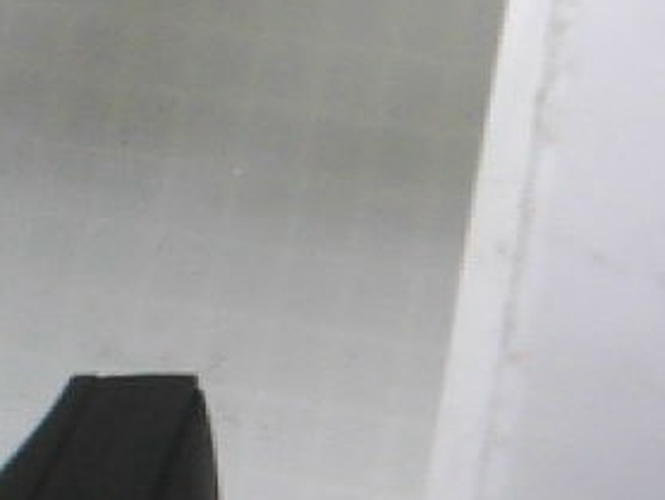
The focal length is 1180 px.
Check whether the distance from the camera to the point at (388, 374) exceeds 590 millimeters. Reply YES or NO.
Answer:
NO.
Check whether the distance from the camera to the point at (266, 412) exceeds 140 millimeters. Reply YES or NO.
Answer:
YES.
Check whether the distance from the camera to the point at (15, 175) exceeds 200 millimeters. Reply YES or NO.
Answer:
YES.
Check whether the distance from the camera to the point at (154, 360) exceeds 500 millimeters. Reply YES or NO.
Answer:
NO.
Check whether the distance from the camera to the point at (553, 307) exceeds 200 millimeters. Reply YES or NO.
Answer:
NO.
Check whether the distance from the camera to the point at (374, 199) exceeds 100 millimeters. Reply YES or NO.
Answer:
YES.
